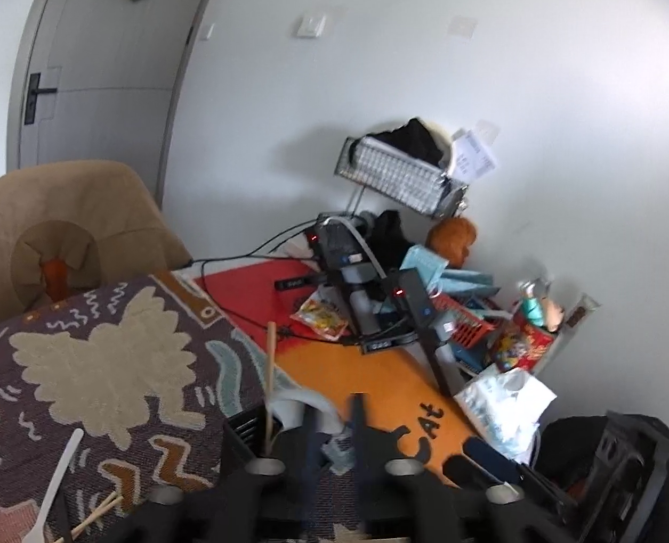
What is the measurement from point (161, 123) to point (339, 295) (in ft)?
4.844

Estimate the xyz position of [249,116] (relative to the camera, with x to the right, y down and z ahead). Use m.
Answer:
(-0.300, -0.573, 1.073)

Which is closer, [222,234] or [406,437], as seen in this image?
[406,437]

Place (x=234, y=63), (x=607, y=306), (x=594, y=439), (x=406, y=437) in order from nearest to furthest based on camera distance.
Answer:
1. (x=406, y=437)
2. (x=594, y=439)
3. (x=607, y=306)
4. (x=234, y=63)

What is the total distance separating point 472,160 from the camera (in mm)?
660

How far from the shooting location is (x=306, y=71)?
0.891 meters

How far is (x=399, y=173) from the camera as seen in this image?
0.628 m

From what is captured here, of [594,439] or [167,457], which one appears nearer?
[167,457]

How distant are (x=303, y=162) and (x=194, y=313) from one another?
0.649 meters

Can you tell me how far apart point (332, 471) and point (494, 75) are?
811mm

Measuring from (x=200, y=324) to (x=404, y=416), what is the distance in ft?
1.067

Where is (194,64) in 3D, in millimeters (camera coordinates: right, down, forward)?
(-652, -1028, 1248)

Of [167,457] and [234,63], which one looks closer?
[167,457]

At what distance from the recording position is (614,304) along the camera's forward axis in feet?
1.657

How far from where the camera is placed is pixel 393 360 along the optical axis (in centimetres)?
52.7

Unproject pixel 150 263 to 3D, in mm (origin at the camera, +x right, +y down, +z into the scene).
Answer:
(-344, -26, 550)

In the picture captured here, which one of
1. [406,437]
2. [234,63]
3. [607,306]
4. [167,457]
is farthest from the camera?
[234,63]

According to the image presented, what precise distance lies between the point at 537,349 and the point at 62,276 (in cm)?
92.5

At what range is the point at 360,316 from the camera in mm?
525

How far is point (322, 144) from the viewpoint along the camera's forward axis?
0.910m

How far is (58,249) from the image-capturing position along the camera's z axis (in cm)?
48.2

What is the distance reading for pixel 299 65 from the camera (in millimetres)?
899

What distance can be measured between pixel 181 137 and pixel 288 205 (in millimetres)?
842
